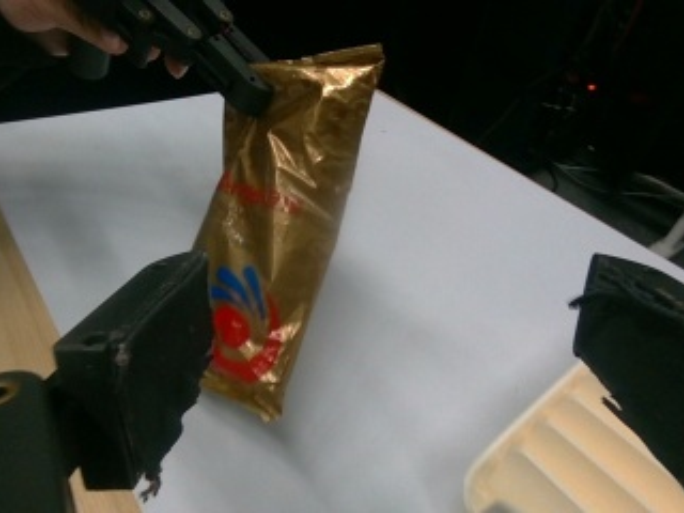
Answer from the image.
- Which is more close to camera, the surface at column 520, row 107 or the surface at column 565, row 490?
- the surface at column 565, row 490
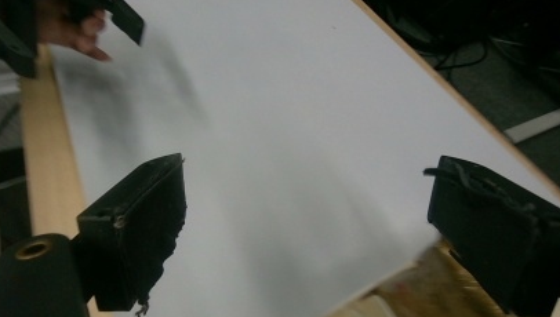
- Which is more close to camera, the surface at column 189, row 108 or the surface at column 381, row 33?
- the surface at column 189, row 108
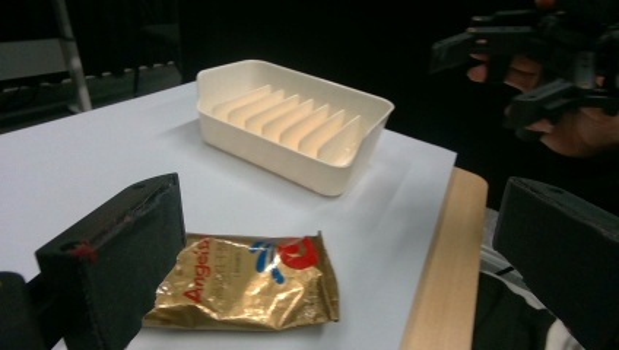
- Which is more close to camera, the surface at column 184, row 203 or the surface at column 212, row 156?
- the surface at column 184, row 203
